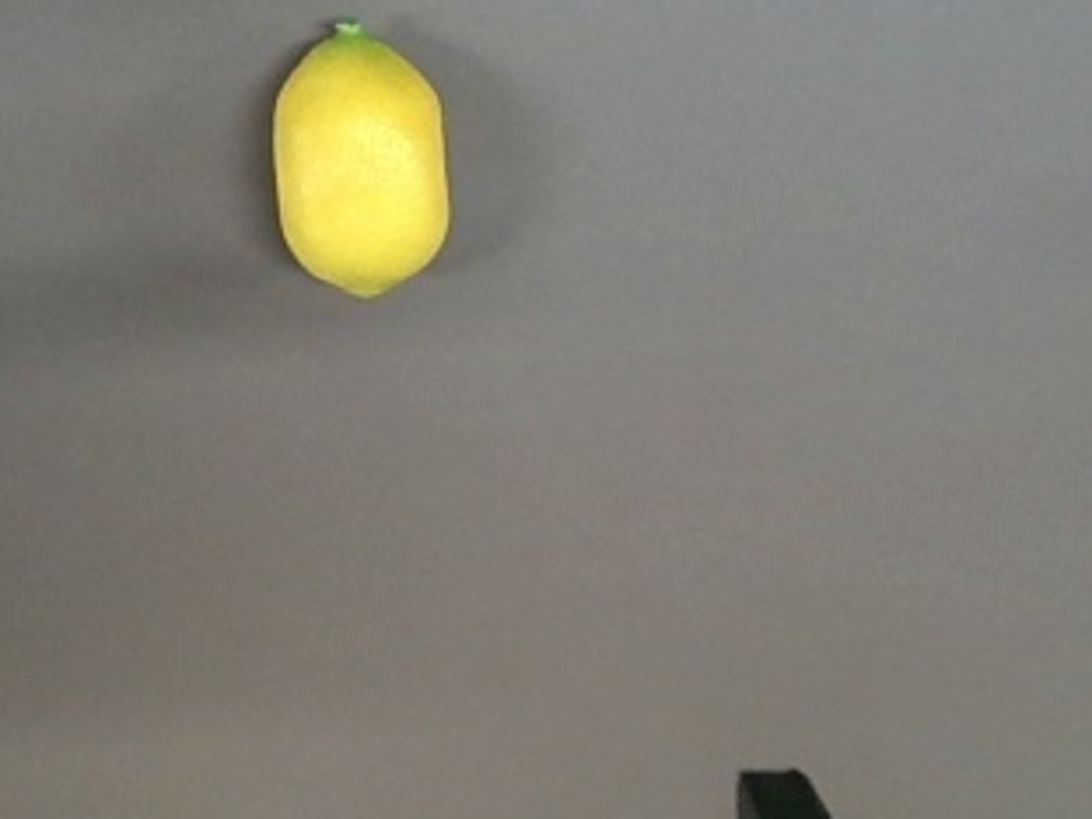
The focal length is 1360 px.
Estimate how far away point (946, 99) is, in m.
0.489
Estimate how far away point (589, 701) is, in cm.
57.3
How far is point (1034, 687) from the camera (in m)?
0.576
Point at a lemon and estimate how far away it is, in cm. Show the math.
Pixel: (358, 110)
Endpoints: (347, 22), (372, 294)
Apparent size = √((372 − 347)² + (294 − 22)²) = 273 px
Physical size ≈ 9.2 cm
Depth = focal length × physical size ÷ apparent size = 1360 × 9.2 ÷ 273 = 45.8 cm
